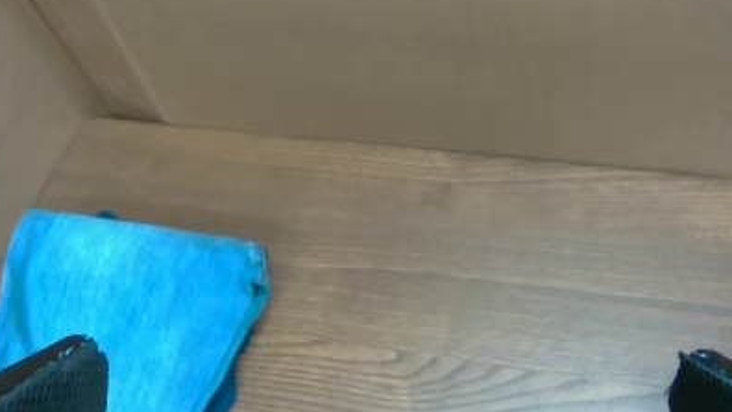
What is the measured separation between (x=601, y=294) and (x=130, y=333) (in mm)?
467

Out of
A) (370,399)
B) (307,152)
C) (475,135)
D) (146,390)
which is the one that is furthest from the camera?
(307,152)

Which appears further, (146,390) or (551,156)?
(551,156)

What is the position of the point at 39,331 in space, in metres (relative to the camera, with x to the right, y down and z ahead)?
(-0.300, 0.115, 0.577)

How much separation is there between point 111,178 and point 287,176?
22.6 cm

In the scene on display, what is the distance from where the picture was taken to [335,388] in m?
0.608

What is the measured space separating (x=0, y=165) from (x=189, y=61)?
0.247 meters

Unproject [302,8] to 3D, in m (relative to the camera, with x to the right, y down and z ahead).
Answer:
(-0.063, -0.196, 0.584)

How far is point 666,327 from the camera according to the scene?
1.978 ft

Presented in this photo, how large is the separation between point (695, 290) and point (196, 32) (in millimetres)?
596

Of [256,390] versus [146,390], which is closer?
[146,390]

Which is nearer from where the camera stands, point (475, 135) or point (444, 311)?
point (444, 311)

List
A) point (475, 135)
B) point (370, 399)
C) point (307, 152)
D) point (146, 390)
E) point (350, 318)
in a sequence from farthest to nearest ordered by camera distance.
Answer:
point (307, 152) > point (475, 135) > point (350, 318) > point (370, 399) > point (146, 390)

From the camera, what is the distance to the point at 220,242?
0.592 m

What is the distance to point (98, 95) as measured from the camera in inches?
31.90

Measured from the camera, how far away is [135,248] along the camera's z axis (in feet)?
1.951

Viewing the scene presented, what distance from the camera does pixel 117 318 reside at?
1.884ft

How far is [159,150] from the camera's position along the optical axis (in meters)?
0.790

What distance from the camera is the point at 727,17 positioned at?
50.1cm

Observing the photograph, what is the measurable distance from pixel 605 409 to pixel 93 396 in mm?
567

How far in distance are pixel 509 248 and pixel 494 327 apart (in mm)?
94

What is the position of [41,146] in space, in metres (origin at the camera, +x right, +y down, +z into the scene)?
(-0.403, -0.075, 0.761)

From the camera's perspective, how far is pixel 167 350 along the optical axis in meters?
0.557
